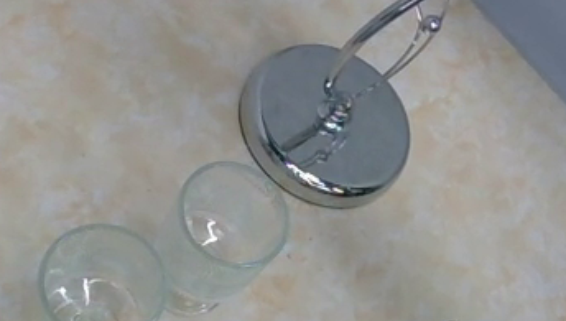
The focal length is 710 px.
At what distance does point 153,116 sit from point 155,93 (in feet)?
0.072

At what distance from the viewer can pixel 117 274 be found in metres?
0.411

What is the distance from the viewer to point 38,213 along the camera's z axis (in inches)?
19.06

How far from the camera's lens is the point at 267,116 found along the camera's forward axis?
1.893ft

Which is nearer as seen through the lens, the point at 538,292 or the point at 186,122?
the point at 186,122

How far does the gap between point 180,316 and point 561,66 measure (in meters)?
0.488

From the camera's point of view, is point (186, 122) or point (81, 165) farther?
point (186, 122)

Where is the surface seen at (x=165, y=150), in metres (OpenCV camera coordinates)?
(-0.091, -0.007, 0.546)

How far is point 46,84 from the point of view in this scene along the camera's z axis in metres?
0.537

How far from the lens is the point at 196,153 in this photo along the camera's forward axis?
554 mm

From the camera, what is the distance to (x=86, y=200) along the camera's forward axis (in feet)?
1.647

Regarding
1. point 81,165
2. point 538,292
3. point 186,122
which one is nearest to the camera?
point 81,165

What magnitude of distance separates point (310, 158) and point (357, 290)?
0.360ft

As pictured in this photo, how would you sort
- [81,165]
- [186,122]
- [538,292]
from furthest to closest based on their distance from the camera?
[538,292]
[186,122]
[81,165]

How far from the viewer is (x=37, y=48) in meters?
0.550

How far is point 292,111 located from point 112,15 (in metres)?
0.166

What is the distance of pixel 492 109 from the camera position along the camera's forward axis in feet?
2.286

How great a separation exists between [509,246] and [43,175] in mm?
390

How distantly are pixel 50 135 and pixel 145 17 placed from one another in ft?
0.469

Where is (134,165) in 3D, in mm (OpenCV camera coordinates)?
(-112, 4, 530)

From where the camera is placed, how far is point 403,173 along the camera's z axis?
62.0cm

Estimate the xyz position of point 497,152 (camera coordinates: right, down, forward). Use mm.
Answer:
(195, -6, 671)
